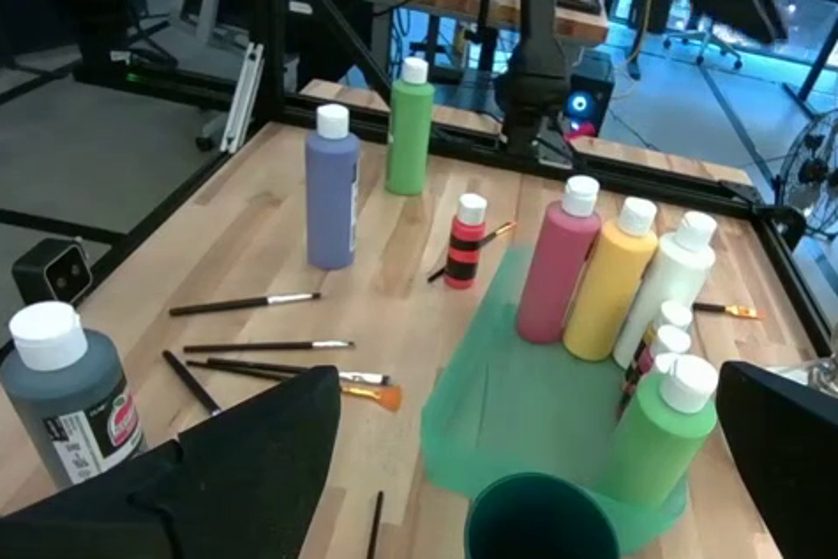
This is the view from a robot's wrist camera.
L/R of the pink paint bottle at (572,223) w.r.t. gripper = right
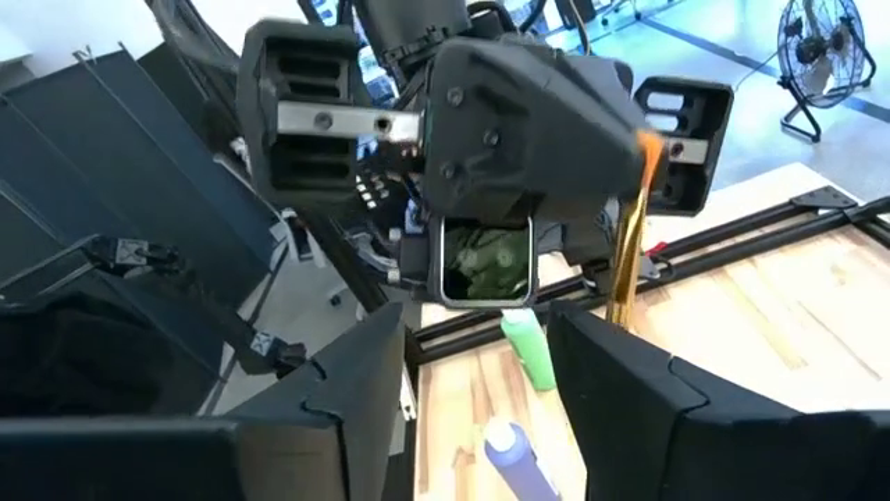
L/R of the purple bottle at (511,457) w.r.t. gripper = right
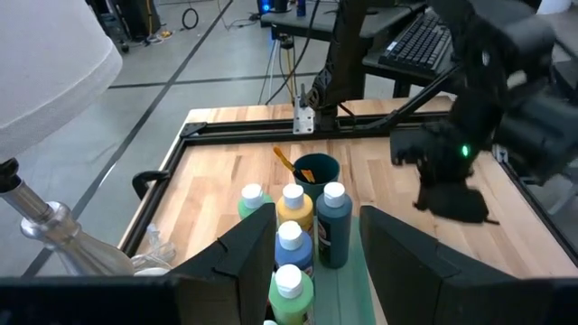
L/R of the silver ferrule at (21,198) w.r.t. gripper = left
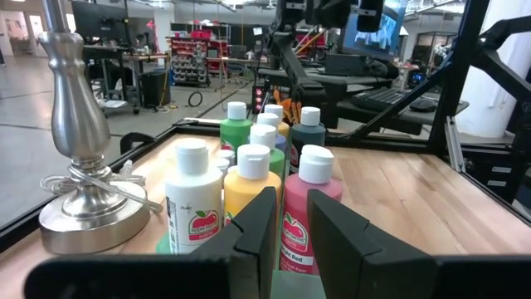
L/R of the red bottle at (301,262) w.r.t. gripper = right
